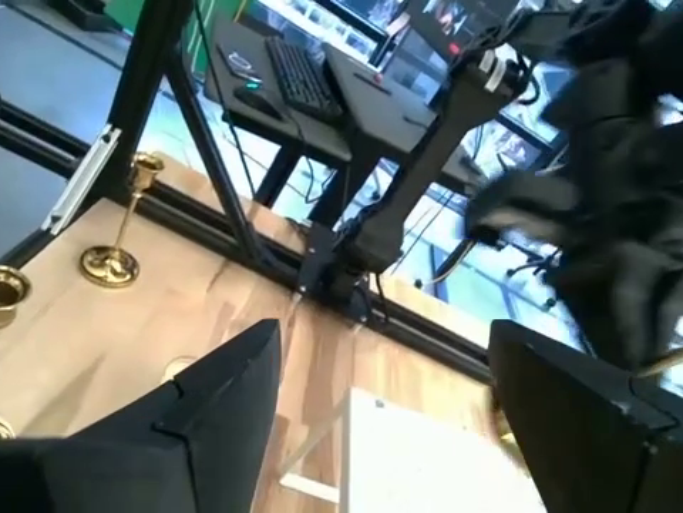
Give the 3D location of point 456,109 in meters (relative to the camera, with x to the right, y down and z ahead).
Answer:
(0.139, -0.179, 0.555)

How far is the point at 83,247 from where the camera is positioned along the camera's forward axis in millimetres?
565

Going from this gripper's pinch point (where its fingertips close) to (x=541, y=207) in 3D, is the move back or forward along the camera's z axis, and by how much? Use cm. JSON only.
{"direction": "forward", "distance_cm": 10.6}

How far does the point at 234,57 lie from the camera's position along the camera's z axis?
1.120m

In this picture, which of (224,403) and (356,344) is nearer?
(224,403)

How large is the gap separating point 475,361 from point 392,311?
0.176m

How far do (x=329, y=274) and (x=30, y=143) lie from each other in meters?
0.454

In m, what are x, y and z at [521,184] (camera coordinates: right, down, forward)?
(0.083, -0.033, 0.210)

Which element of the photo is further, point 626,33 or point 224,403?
point 626,33

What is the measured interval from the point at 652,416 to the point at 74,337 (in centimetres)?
52.3

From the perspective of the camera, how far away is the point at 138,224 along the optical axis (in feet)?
2.114

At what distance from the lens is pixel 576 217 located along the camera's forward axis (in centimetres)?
23.9

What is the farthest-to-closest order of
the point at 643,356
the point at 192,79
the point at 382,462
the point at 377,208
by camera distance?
1. the point at 377,208
2. the point at 192,79
3. the point at 382,462
4. the point at 643,356

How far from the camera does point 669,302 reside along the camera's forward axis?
0.224m

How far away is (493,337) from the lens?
0.343ft

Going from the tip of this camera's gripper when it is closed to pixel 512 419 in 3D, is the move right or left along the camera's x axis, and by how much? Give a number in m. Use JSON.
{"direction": "right", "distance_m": 0.023}

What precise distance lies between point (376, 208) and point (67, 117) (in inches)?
85.04

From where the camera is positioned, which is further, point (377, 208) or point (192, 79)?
point (377, 208)

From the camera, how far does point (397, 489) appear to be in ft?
1.137

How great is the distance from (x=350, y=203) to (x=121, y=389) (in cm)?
78.3

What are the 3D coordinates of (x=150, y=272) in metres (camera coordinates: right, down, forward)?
(-0.243, 0.021, 0.589)

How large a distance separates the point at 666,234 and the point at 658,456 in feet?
0.707

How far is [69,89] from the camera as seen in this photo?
2400mm

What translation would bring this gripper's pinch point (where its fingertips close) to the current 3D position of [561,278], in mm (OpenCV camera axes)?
(104, -7, 133)

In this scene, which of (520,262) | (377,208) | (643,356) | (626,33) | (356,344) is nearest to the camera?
(643,356)

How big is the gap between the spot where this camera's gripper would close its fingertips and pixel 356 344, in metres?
0.598

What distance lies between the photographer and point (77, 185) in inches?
22.55
